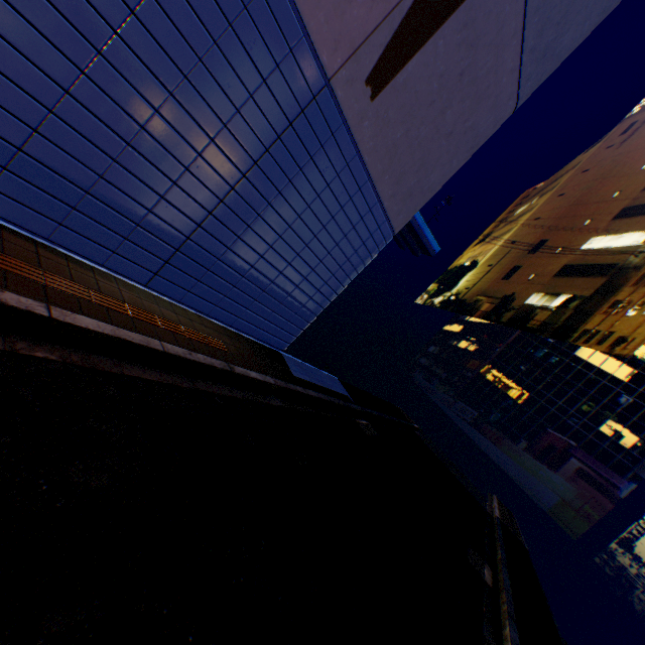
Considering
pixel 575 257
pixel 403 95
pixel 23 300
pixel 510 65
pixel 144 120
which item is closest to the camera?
pixel 23 300

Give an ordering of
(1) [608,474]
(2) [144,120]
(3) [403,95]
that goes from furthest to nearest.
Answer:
(1) [608,474] → (3) [403,95] → (2) [144,120]

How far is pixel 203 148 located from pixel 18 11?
2.03 meters

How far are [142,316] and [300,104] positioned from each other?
408cm

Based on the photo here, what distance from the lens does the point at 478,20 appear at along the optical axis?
6082mm

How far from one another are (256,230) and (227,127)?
179cm

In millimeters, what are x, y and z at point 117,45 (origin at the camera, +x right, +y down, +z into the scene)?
(-2249, -3034, 3537)

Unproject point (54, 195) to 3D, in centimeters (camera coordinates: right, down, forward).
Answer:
(-334, -159, 403)

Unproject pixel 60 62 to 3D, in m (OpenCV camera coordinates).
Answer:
(-2.74, -2.72, 3.38)

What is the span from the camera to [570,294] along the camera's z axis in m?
23.9

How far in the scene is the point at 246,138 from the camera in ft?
16.2

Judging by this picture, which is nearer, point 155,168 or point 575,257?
point 155,168

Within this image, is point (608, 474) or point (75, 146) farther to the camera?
point (608, 474)

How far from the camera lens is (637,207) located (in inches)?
1000

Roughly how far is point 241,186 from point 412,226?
224 ft

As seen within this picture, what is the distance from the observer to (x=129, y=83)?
3.78 metres

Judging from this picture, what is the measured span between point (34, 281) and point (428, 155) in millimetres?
7828

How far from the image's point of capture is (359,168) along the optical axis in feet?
21.7

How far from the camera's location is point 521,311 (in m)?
27.1

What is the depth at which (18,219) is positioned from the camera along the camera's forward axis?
3.97 m

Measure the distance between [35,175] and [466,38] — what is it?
297 inches

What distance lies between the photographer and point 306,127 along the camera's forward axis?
213 inches

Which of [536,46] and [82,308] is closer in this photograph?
[82,308]
